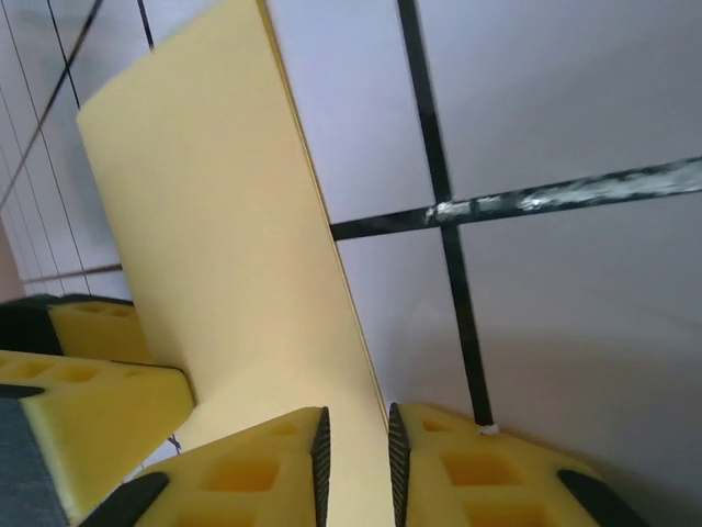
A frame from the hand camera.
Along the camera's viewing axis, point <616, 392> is 63 mm out.
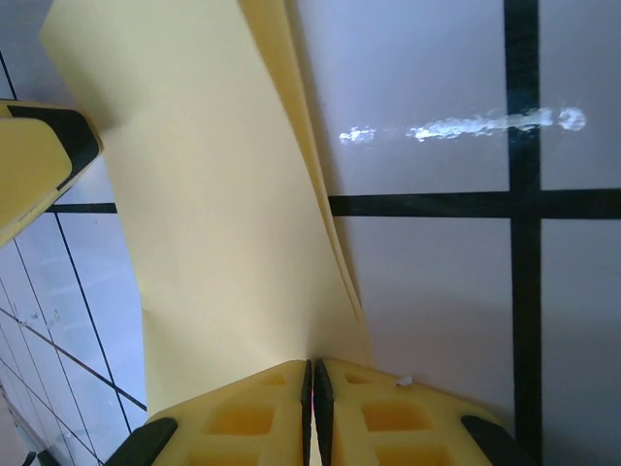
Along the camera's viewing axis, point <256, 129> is 82 mm out.
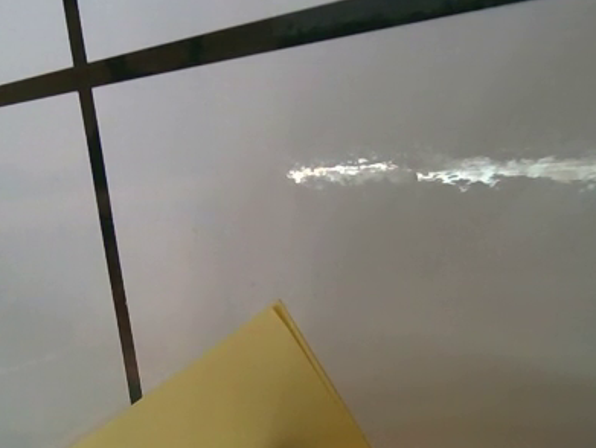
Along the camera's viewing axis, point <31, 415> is 139 mm out.
